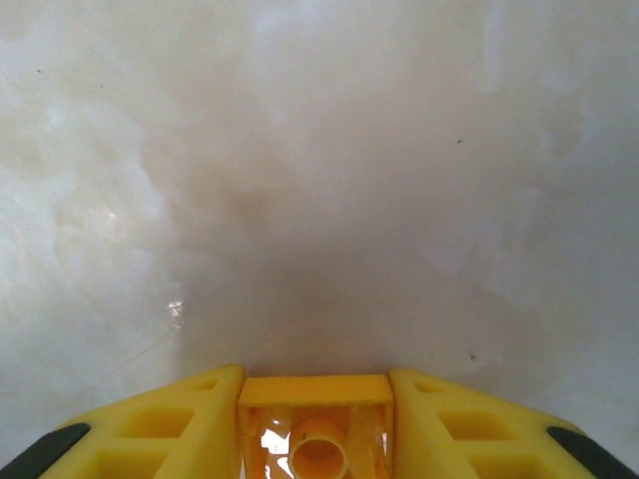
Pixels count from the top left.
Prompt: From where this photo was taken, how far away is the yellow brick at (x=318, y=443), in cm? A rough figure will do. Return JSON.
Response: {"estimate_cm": 9}

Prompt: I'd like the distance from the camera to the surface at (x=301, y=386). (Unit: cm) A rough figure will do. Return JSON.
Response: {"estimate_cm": 9}

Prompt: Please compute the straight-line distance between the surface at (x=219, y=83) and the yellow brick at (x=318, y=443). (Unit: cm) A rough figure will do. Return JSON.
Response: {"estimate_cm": 8}

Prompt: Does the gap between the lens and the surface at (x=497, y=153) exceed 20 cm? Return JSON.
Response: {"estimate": false}

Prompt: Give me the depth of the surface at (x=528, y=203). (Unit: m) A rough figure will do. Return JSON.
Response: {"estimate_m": 0.08}

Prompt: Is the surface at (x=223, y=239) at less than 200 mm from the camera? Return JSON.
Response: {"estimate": true}

